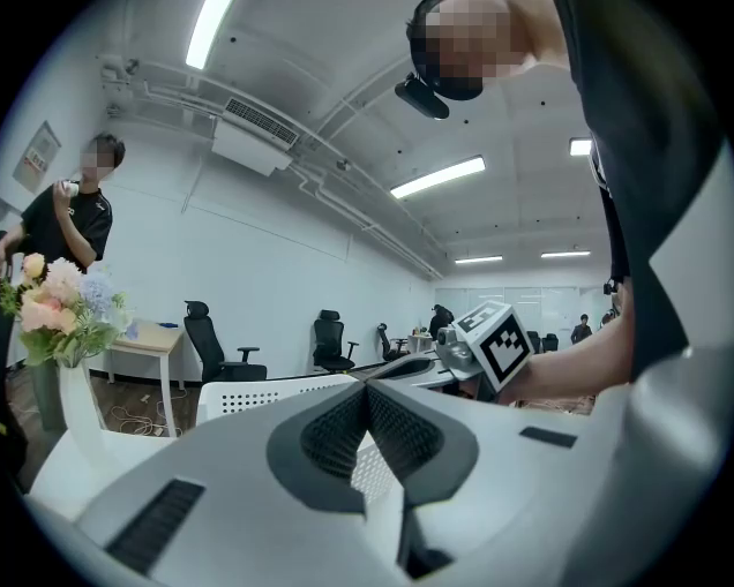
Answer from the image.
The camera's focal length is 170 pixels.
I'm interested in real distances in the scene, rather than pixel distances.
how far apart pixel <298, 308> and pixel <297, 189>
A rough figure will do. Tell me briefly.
Roughly 1.9 m.

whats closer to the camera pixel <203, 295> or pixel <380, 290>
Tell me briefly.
It looks like pixel <203, 295> is nearer.

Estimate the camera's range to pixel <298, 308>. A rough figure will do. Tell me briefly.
2.6 m or so.

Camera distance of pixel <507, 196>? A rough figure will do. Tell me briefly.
Somewhere near 2.7 m.

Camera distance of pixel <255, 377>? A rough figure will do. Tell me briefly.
Looks like 1.4 m.

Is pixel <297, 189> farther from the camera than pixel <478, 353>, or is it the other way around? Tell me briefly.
Pixel <297, 189> is farther.

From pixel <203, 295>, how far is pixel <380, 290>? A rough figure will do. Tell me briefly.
Best guess: 3.3 m.

